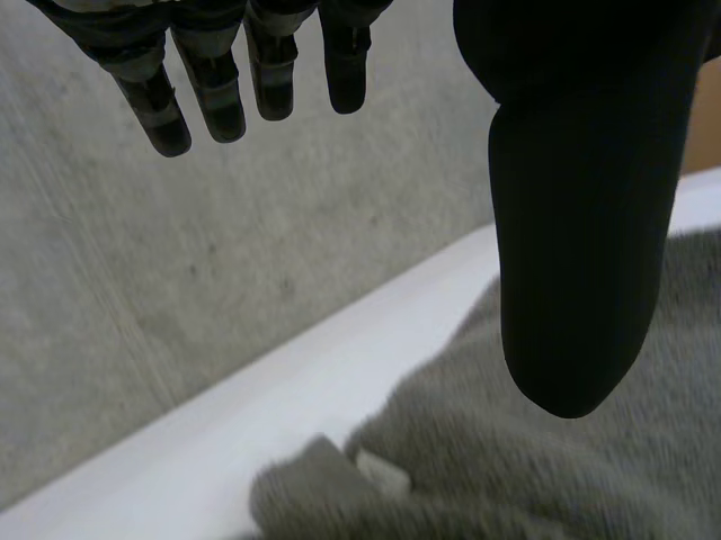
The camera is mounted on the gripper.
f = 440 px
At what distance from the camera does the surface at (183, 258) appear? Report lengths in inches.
22.9 in
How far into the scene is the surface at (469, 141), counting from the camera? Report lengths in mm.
920 mm
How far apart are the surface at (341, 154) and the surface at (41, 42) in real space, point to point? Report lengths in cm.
41.8 cm
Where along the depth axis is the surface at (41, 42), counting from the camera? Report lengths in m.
0.520 m
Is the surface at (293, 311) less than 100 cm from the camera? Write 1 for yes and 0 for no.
1
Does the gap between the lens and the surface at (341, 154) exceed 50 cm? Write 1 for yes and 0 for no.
1
